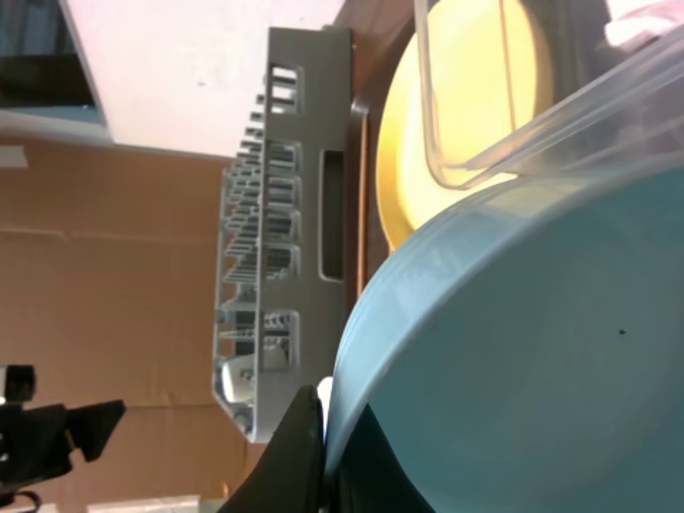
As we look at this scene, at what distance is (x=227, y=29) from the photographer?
65.6cm

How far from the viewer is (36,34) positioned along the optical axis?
0.751 meters

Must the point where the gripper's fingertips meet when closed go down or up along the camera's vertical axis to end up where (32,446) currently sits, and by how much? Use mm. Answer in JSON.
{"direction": "down", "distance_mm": 151}

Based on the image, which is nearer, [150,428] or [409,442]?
[409,442]

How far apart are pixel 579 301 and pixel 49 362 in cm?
112.2

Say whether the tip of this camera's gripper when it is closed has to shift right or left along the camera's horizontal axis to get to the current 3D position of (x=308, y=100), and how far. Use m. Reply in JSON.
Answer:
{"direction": "left", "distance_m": 0.035}

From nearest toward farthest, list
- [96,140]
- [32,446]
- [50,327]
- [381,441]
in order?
[381,441], [32,446], [50,327], [96,140]

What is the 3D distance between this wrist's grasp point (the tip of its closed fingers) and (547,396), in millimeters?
70

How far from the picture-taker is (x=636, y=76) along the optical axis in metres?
0.089

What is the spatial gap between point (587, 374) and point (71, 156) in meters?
1.182

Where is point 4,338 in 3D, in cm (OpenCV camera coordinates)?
(-72.0, 17.5, 95.1)

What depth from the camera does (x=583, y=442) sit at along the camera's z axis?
0.130 metres

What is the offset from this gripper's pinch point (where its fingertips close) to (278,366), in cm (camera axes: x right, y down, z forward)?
(-6.1, 7.9, 37.8)

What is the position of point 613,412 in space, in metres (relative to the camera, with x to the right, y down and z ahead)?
(0.074, 0.043, 0.129)

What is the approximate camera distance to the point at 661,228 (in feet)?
0.350

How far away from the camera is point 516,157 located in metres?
0.123

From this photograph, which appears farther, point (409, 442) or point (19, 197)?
point (19, 197)

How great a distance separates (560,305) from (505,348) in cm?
1.8

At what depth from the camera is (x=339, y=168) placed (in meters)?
0.524

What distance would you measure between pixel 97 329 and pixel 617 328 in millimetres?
1093

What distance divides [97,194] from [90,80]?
279 millimetres

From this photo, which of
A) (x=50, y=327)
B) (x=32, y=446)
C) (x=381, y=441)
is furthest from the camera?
(x=50, y=327)

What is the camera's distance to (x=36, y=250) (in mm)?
994

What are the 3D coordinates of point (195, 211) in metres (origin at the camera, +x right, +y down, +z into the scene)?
(-0.360, -0.110, 1.122)

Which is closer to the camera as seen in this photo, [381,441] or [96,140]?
[381,441]

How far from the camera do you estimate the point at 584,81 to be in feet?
0.713

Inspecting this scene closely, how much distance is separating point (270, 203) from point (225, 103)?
46.8cm
